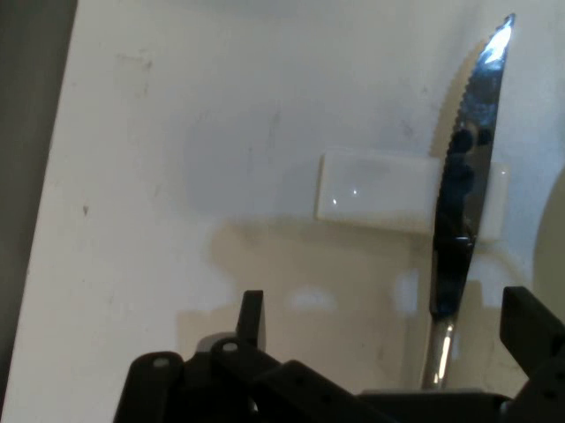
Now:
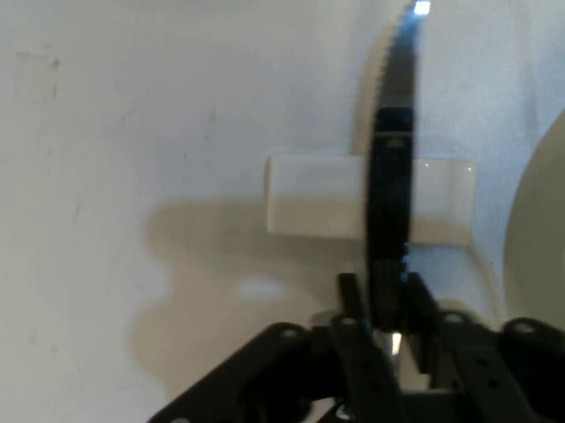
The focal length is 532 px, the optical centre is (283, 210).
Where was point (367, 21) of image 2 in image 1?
[418, 39]
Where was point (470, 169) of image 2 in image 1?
[504, 174]
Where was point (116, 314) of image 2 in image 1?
[182, 282]
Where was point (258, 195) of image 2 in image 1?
[311, 187]
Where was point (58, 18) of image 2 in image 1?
[153, 28]
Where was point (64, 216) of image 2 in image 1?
[145, 195]
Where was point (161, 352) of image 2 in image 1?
[219, 319]
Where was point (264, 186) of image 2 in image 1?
[317, 179]
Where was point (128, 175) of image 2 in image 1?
[201, 164]
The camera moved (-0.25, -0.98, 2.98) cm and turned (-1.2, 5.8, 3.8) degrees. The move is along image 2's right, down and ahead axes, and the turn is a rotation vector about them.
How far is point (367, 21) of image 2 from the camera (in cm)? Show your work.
Match in image 1: (418, 39)
Lens distortion: small
Corrected for the turn = (418, 39) rotated by (1.2, -5.8, -3.8) degrees = (351, 23)
Disparity in x = 351 - 367 = -16 px
Pixels from centre = 351 - 283 = 68 px
Depth = (focal length × move right - pixels from centre × move ahead) / disparity = (532 × (-0.25) - 68 × 2.98) / (-16) = (-133 - 202.64) / (-16) = -335.64 / (-16) = 21.0 cm
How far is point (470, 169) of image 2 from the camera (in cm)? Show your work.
Match in image 1: (504, 174)
Lens distortion: small
Corrected for the turn = (504, 174) rotated by (1.2, -5.8, -3.8) degrees = (440, 152)
Disparity in x = 440 - 470 = -30 px
Pixels from centre = 440 - 283 = 157 px
Depth = (focal length × move right - pixels from centre × move ahead) / disparity = (532 × (-0.25) - 157 × 2.98) / (-30) = (-133 - 467.86) / (-30) = -600.86 / (-30) = 20.0 cm
